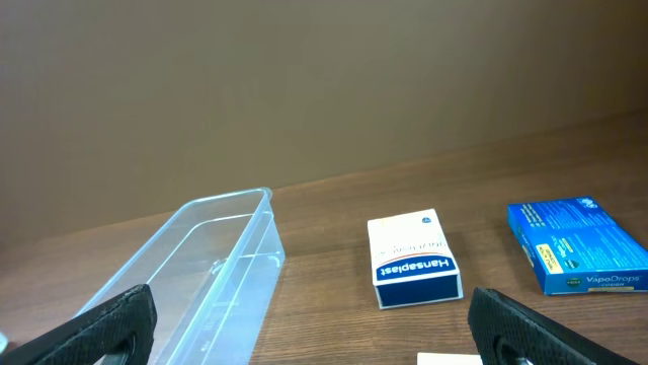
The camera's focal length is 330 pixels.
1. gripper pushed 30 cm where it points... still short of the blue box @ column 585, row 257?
no
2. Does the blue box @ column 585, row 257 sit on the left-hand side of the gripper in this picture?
no
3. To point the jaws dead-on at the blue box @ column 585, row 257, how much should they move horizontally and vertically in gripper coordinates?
right 22.5 cm, then down 10.3 cm
